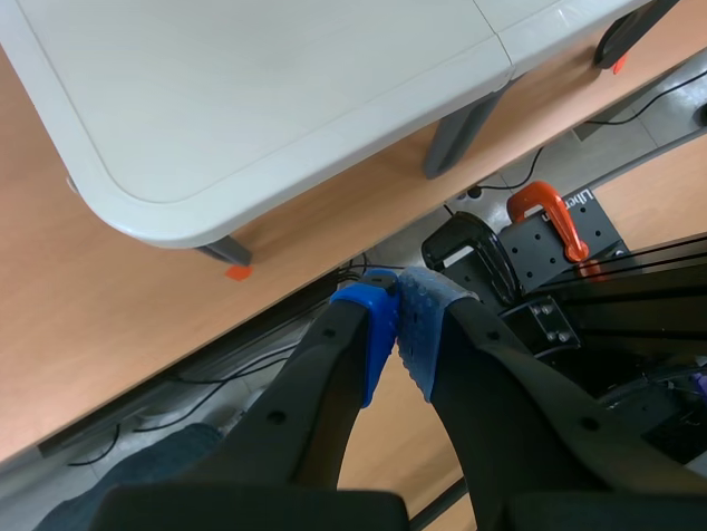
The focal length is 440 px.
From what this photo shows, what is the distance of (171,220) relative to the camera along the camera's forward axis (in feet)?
0.846

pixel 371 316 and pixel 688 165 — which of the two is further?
pixel 688 165

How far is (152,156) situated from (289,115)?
8.5cm

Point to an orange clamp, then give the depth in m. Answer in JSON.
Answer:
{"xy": [544, 202], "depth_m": 0.469}

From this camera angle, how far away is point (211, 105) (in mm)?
265

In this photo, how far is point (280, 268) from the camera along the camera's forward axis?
0.481 metres

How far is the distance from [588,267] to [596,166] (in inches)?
39.56

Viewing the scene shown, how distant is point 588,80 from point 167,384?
67.7 centimetres

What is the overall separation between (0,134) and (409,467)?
1.902 ft

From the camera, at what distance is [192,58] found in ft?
0.882

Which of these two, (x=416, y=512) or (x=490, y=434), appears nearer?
(x=490, y=434)

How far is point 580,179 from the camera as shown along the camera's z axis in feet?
4.065

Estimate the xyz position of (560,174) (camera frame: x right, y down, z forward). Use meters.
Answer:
(0.588, -0.259, 1.240)

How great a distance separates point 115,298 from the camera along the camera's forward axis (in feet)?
1.553

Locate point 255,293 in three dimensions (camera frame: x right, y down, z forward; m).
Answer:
(-0.106, 0.031, 0.478)

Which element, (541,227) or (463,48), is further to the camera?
(541,227)

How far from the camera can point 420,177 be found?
1.630ft

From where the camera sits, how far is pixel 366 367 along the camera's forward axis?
0.110 m
